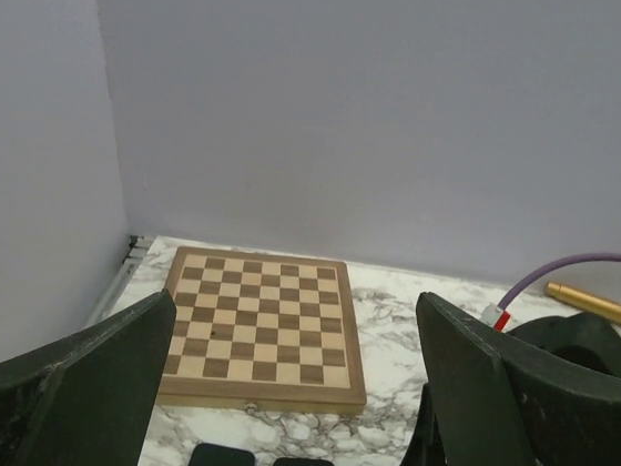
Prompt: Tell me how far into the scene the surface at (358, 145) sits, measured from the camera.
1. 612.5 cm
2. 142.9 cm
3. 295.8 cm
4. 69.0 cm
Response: 4

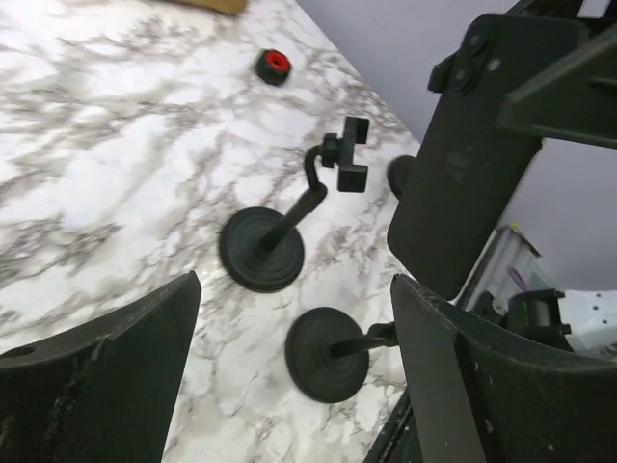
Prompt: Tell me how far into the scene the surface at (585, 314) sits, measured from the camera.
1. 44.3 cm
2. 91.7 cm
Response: 1

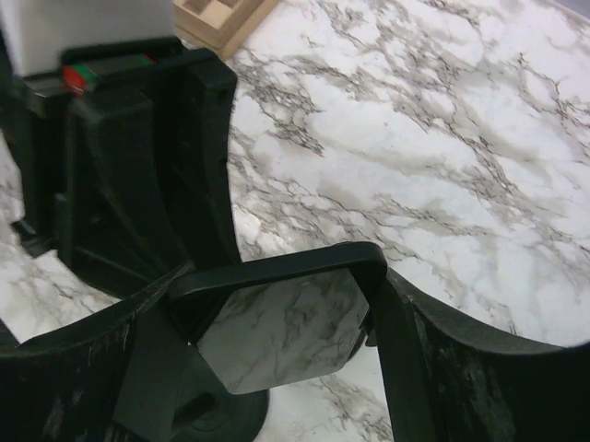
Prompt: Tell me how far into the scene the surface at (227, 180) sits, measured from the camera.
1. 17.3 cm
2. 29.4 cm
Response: 1

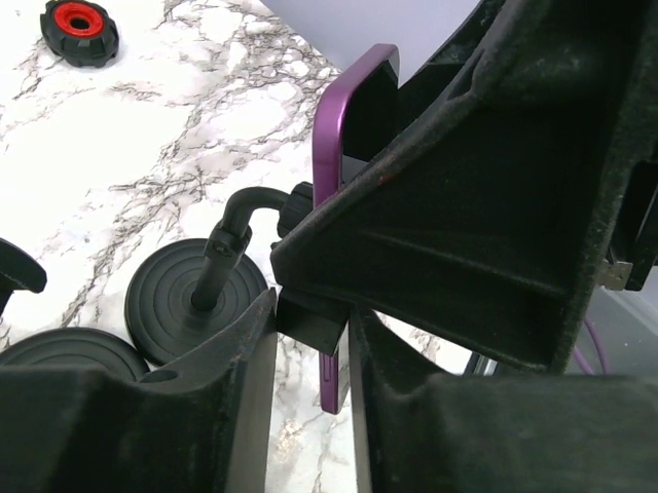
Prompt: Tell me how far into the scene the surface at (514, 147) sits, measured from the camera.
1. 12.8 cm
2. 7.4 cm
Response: 2

